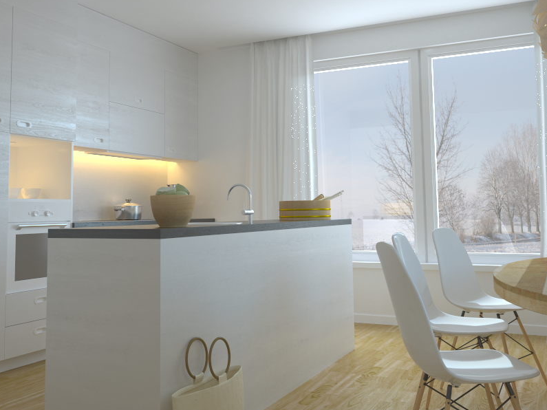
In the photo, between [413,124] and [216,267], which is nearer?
[216,267]

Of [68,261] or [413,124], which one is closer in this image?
[68,261]

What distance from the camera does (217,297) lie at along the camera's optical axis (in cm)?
281

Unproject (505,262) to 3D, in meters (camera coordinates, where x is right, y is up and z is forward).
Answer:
(1.93, -0.47, 5.15)

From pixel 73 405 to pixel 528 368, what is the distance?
5.85 feet

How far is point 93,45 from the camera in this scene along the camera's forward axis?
16.2 feet

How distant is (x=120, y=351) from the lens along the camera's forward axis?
2.49m

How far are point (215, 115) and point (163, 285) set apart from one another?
406 cm

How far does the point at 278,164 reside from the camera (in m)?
5.86

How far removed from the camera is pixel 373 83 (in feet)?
18.6

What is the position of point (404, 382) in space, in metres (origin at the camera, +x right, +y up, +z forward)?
(0.77, -1.04, 3.70)

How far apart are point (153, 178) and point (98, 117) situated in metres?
1.41

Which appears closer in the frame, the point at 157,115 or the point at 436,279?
the point at 436,279

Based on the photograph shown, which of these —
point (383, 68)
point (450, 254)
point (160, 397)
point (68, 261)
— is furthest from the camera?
point (383, 68)

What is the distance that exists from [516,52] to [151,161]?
363cm

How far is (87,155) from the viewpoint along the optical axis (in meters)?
5.43

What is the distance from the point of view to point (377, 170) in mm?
5647

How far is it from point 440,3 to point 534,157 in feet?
4.92

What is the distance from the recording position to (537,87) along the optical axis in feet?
16.3

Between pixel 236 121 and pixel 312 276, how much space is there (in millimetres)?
2740

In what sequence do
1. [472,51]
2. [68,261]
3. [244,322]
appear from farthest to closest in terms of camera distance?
[472,51], [244,322], [68,261]

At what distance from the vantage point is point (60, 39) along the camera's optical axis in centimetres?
434

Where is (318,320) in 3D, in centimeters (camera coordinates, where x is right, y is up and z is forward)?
(28, -72, 393)
